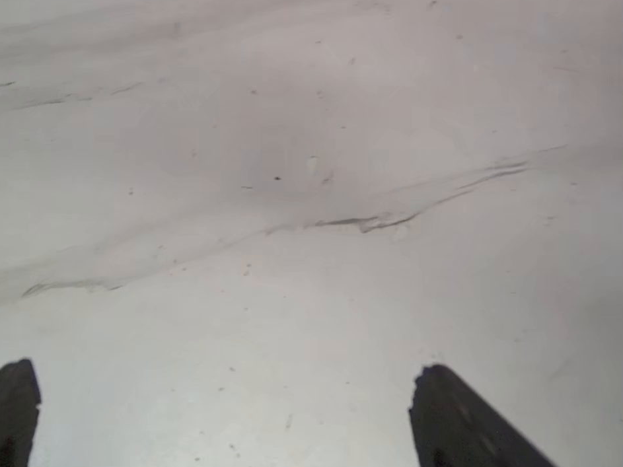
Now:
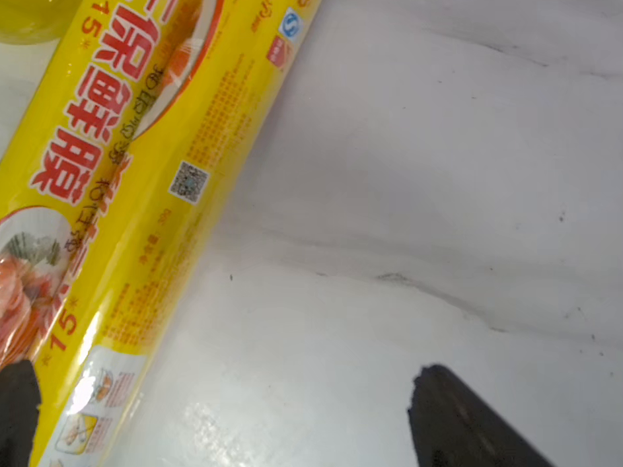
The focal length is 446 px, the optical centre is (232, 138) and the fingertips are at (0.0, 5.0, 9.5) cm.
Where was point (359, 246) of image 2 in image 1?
[4, 279]
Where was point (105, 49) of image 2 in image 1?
out of view
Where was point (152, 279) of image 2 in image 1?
out of view
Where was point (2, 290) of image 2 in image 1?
out of view
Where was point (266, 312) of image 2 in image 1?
out of view
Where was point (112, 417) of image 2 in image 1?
out of view
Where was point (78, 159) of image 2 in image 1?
out of view
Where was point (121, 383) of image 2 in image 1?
out of view
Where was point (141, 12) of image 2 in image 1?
out of view
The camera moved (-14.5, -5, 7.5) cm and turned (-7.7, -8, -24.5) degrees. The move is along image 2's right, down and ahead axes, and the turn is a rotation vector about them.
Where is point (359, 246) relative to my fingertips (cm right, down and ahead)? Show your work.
Same point in image 1: (4, 279)
Lens distortion: small
Without the rotation = (4, 279) rotated by (7.7, 8, 24.5) degrees = (57, 125)
Shift in x = 57 - 359 = -302 px
Pixels from centre = 57 - 232 = -175 px
Depth = (focal length · move right - pixels from centre · move ahead) / shift = (446 · (-14.5) - (-175) · 7.5) / (-302) = (-6467 - (-1312.5)) / (-302) = -5154.5 / (-302) = 17.1 cm
Right of the camera ≈ 4.9 cm
Down from the camera ≈ 3.9 cm
From the fingertips = (right, down, depth) - fingertips = (4.9, 3.9, 17.1) - (0.0, 5.0, 9.5) = (4.9, -1.1, 7.6) cm
Would closing now pinch that exact spot? no
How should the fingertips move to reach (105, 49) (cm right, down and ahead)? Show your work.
Same point in image 1: out of view, so can't triangulate
Estimated depth ≈ 15.0 cm
Right of the camera ≈ -4.3 cm
Down from the camera ≈ -2.8 cm
From the fingertips = (right, down, depth) - fingertips = (-4.3, -2.8, 15.0) - (0.0, 5.0, 9.5) = (-4.3, -7.8, 5.5) cm
Would closing now pinch that exact spot? no
